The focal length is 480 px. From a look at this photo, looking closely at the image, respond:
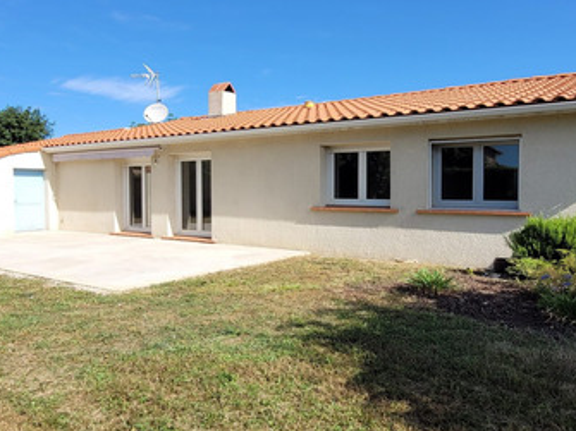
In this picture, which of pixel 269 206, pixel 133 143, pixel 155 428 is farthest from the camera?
pixel 133 143

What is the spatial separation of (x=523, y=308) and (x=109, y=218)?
49.4 ft

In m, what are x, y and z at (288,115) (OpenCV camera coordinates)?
(0.01, -3.04, 14.33)

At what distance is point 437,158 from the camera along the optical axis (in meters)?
10.8

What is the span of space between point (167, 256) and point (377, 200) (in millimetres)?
5392

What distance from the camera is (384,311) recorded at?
660 cm

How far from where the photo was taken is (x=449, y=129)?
10.4 meters

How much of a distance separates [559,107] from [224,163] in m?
8.97

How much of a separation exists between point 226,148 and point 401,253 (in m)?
6.21

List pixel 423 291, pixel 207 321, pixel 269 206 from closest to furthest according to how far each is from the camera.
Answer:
1. pixel 207 321
2. pixel 423 291
3. pixel 269 206

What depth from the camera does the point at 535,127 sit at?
940 cm

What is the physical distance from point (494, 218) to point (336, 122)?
162 inches

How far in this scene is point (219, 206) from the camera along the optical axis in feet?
48.2

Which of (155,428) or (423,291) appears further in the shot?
(423,291)

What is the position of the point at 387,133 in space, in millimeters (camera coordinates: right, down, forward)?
(2352, -1972, 11204)

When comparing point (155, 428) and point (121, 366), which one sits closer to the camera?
point (155, 428)

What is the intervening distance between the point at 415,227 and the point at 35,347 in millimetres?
7958

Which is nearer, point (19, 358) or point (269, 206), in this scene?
point (19, 358)

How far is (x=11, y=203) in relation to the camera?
18398mm

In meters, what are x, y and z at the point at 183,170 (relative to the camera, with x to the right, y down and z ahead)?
(-3.48, -1.54, 15.99)

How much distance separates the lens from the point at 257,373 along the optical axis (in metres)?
4.54

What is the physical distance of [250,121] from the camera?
1442 centimetres

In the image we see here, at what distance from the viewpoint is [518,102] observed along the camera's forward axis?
9.11 meters
